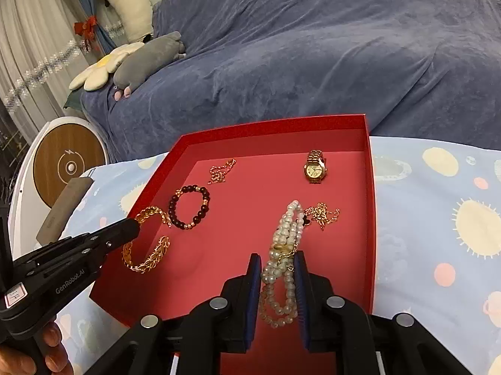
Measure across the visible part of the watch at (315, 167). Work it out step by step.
Real size: about 3.5 cm
Opposite edges: (315, 150), (315, 183)
Size in the image = 183 - 150 = 33 px
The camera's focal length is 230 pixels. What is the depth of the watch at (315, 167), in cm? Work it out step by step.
Depth = focal length * real size / size in the image = 230 * 3.5 / 33 = 24.4 cm
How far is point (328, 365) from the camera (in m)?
0.127
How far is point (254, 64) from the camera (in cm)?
62.5
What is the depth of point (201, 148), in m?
0.303
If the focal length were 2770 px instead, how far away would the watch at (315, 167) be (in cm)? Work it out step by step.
Depth = focal length * real size / size in the image = 2770 * 3.5 / 33 = 293.8 cm
